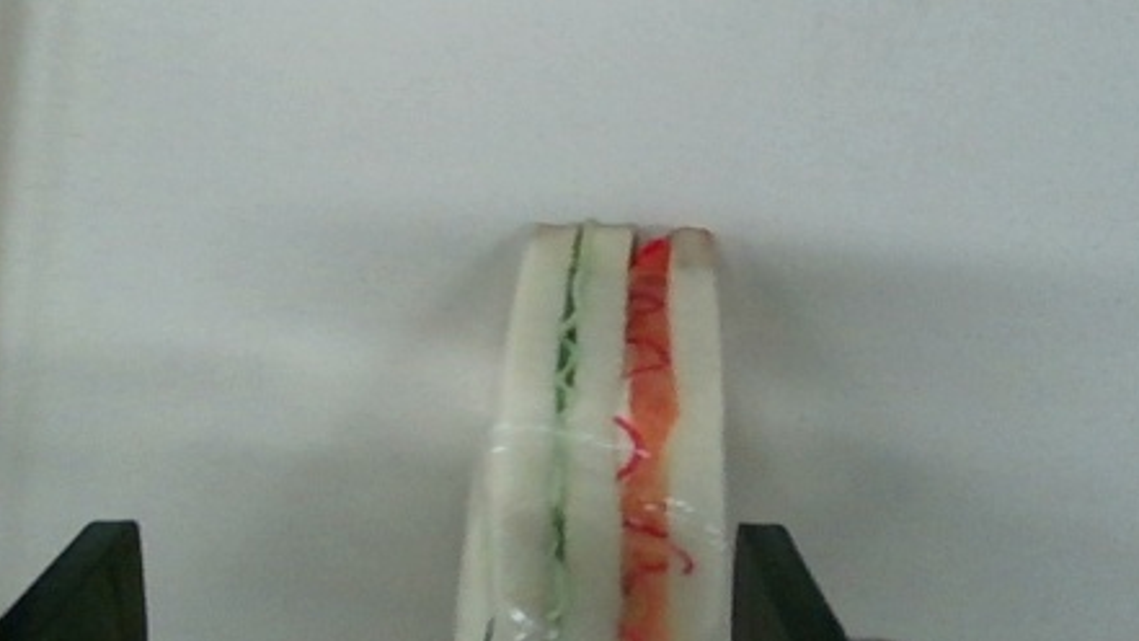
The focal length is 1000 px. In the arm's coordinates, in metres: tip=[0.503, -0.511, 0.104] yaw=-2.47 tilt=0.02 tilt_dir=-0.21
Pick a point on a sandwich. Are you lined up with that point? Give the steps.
Sandwich: at (597, 538)
Spot straight below the gripper: (479, 353)
Gap right in the image ≈ 0.026 m
Gap up in the image ≈ -0.012 m
Image right, in the arm's axes = (cos(yaw), sin(yaw)) = (cos(-2.47), sin(-2.47)) = (-0.783, -0.622)
Image up, in the arm's axes = (-sin(yaw), cos(yaw)) = (0.622, -0.783)
Move = gap right × image right + gap up × image up = 0.026 × (-0.783, -0.622) + (-0.012) × (0.622, -0.783) = (-0.028, -0.007) m
Target = tip + move = (0.503, -0.511) + (-0.028, -0.007) = (0.475, -0.518) m
Length of the move = √((-0.028)² + (-0.007)²) = 0.029 m
Lined up (within 0.02 m)? 0.029 ≥ 0.02, so no
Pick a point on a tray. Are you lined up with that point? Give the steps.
Tray: at (259, 156)
Spot straight below the gripper: (479, 353)
Gap right in the image ≈ -0.057 m
Gap up in the image ≈ 0.053 m
Image right, in the arm's axes = (cos(yaw), sin(yaw)) = (cos(-2.47), sin(-2.47)) = (-0.783, -0.622)
Image up, in the arm's axes = (-sin(yaw), cos(yaw)) = (0.622, -0.783)
Move = gap right × image right + gap up × image up = -0.057 × (-0.783, -0.622) + 0.053 × (0.622, -0.783) = (0.078, -0.006) m
Target = tip + move = (0.503, -0.511) + (0.078, -0.006) = (0.581, -0.517) m
Length of the move = √(0.078² + (-0.006)²) = 0.078 m
Lined up (within 0.02 m)? 0.078 ≥ 0.02, so no
